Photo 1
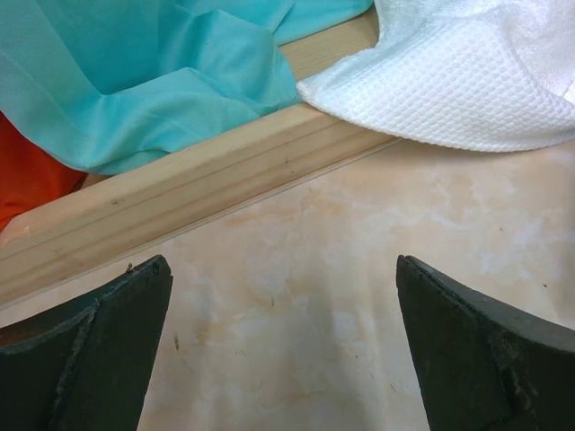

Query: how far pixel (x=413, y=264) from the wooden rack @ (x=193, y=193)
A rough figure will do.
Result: About 5 inches apart.
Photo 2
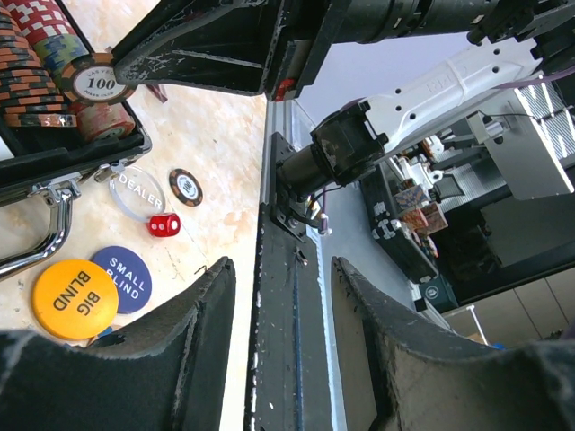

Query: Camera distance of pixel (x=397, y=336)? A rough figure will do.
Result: Its depth is about 3 inches.
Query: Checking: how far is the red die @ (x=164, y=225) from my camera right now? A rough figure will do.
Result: Roughly 12 inches.
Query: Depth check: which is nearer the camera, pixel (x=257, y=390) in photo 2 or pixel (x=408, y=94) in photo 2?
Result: Pixel (x=257, y=390) in photo 2 is closer.
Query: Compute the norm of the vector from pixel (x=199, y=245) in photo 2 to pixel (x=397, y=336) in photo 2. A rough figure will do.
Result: Roughly 12 inches in a straight line.
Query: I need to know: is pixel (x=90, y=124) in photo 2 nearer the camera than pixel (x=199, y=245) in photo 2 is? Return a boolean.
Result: True
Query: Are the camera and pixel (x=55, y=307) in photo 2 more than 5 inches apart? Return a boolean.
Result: True
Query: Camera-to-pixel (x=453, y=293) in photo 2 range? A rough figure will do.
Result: Somewhere near 174 inches.
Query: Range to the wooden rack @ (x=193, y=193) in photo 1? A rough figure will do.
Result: I'd say 9 inches.
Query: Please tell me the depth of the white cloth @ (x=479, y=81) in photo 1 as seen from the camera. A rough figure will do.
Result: The depth is 8 inches.
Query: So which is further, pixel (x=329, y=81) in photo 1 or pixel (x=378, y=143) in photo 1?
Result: Pixel (x=378, y=143) in photo 1, by depth.
